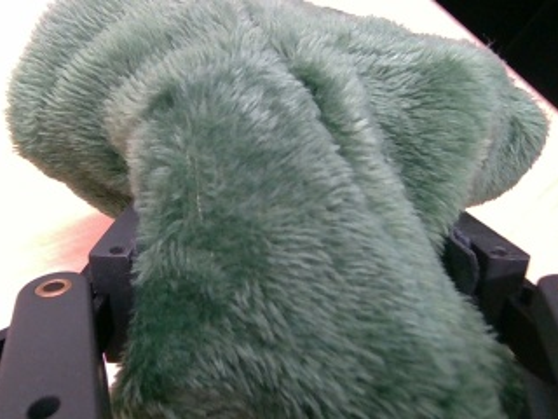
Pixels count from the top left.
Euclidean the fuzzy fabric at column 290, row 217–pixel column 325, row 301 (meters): 0.015
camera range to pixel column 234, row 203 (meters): 0.068
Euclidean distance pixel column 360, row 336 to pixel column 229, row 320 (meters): 0.022
